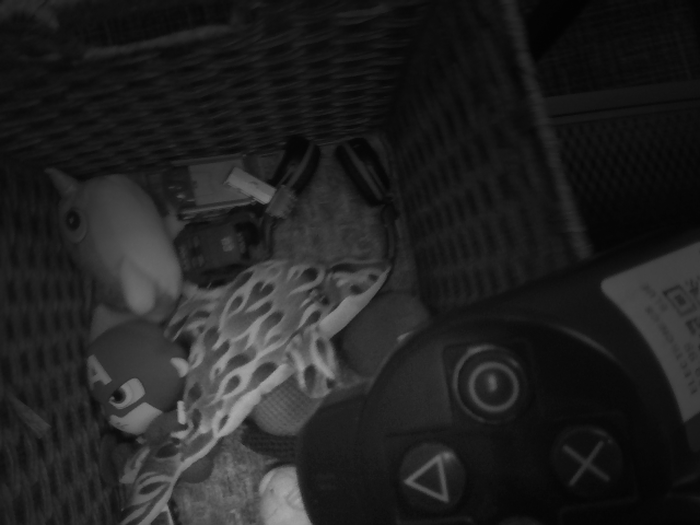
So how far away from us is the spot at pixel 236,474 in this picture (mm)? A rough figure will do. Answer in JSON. {"value_mm": 331}
